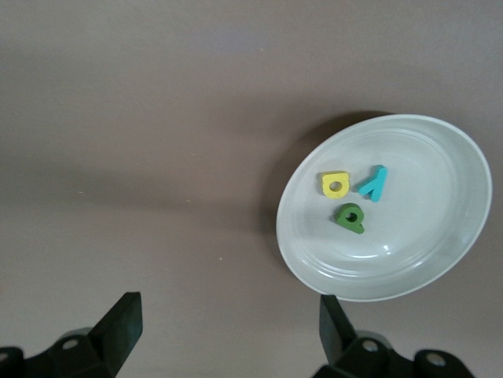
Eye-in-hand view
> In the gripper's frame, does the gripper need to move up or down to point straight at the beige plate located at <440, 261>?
Down.
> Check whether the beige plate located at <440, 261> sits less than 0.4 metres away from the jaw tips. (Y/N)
Y.
